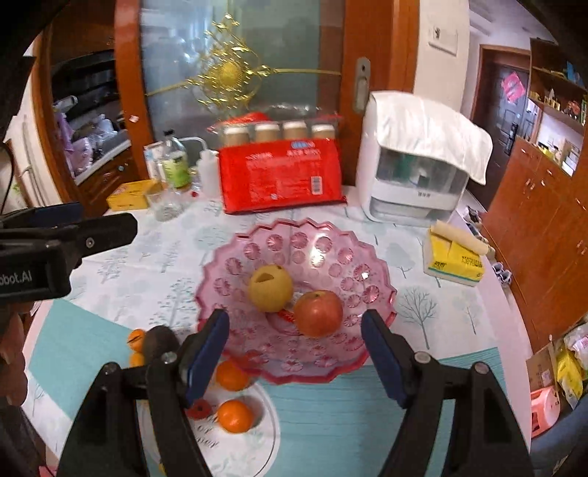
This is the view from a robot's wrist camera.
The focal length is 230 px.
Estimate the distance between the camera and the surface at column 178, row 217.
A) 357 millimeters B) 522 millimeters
B) 522 millimeters
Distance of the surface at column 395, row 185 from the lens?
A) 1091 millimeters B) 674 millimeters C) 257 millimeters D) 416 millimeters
D) 416 millimeters
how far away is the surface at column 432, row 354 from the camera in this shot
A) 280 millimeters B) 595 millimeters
A) 280 millimeters
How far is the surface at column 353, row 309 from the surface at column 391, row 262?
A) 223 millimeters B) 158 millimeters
B) 158 millimeters
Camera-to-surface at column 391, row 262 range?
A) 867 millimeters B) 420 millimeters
B) 420 millimeters
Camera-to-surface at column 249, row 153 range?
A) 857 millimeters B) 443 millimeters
B) 443 millimeters
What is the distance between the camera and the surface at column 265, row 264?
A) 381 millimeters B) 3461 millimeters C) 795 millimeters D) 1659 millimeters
A) 381 millimeters
